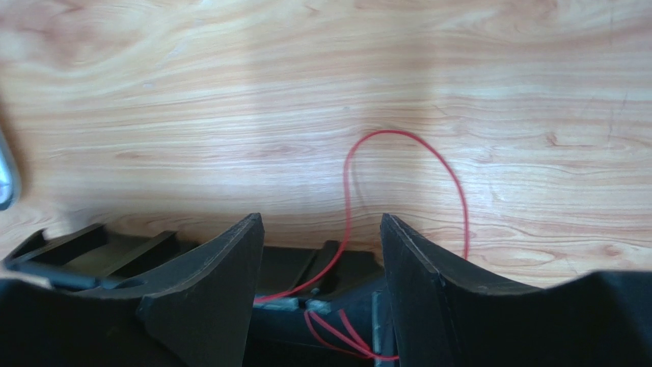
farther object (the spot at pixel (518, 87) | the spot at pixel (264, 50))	the spot at pixel (264, 50)
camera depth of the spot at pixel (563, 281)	22.2 cm
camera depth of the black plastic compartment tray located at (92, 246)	30.3 cm
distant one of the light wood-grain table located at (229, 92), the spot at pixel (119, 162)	the spot at pixel (119, 162)
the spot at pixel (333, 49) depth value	21.6 cm
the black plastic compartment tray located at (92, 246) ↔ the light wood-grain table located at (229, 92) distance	20.1 cm
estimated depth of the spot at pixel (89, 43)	26.6 cm
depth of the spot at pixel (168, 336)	6.1 cm
